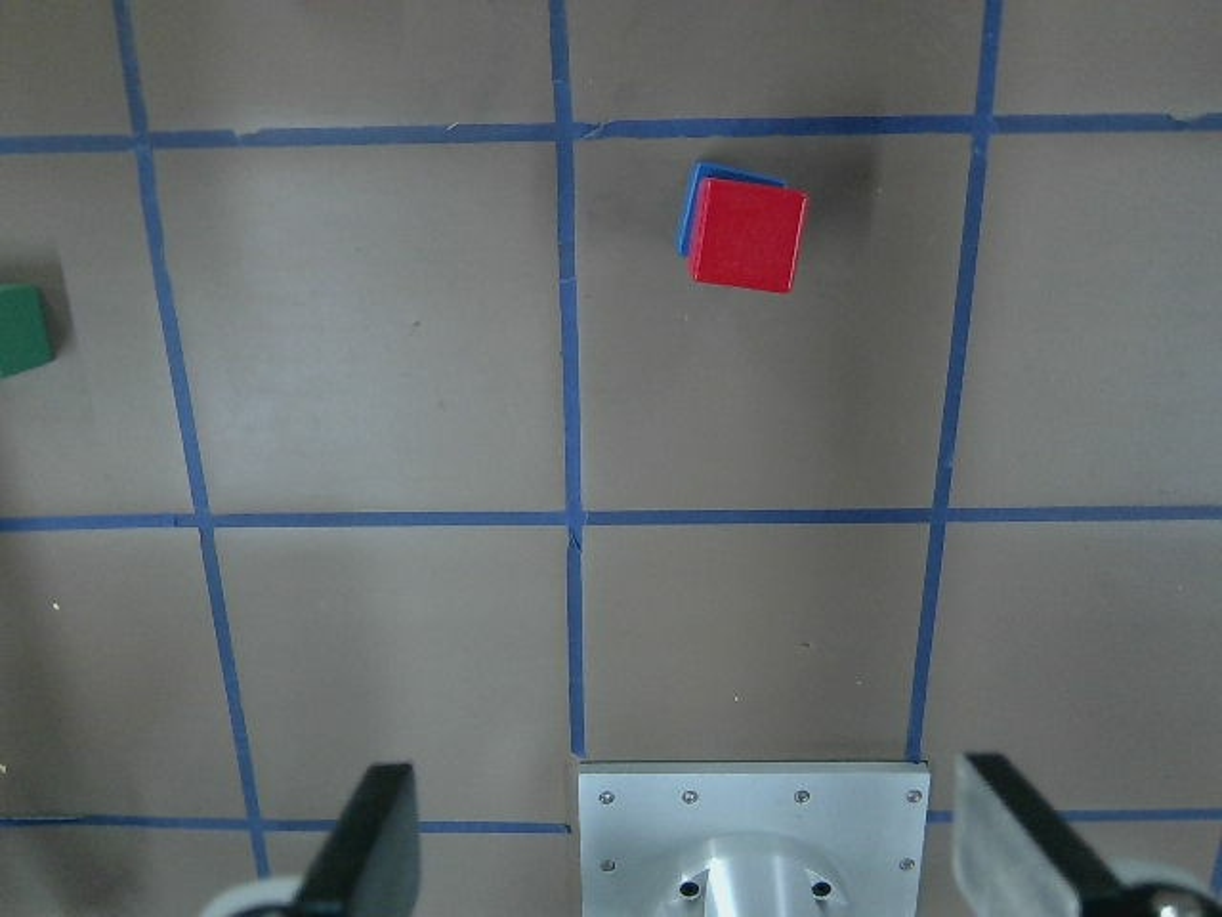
Input: If the robot picked up the green block at (23, 323), which horizontal direction would it need to carry it to reach the red block at (749, 224)?
Output: right
Input: Compared to the green block at (23, 323), is the blue block at (707, 170) down or up on screen?
Output: up
Input: Does the red block at (749, 224) measure more than 10 centimeters in width? Return a boolean.
Output: false
